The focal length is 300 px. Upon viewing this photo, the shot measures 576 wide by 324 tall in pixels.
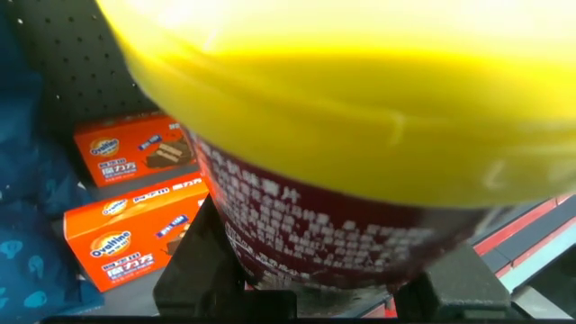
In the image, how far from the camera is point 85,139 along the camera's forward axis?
41.1cm

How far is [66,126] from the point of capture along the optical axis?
16.76 inches

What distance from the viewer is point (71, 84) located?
0.399 m

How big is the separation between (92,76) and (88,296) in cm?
28.6

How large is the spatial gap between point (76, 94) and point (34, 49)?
6.9 cm

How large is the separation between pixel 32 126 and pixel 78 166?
0.184 metres

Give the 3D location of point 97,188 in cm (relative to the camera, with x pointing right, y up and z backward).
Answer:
(-29.6, -3.5, -46.0)

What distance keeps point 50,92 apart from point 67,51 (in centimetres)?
6.1

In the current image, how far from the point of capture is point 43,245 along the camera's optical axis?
299mm

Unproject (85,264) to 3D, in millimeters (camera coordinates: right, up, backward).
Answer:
(-204, -99, -299)

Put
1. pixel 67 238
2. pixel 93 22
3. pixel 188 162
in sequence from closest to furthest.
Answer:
pixel 67 238 → pixel 93 22 → pixel 188 162

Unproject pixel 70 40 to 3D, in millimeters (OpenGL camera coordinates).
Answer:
(-273, 158, -371)

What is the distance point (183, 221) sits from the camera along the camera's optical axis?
34.1 centimetres

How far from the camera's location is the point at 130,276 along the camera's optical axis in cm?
34.4

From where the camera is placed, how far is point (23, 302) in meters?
0.281

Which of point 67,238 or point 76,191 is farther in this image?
point 76,191

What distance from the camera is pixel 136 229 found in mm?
310

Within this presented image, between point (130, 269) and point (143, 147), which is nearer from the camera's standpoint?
point (130, 269)

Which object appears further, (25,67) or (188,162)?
(188,162)

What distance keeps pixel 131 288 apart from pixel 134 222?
9.4 centimetres

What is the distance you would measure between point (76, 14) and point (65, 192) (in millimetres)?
224

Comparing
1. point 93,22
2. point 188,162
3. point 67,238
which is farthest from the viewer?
point 188,162

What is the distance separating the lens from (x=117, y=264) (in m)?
0.322
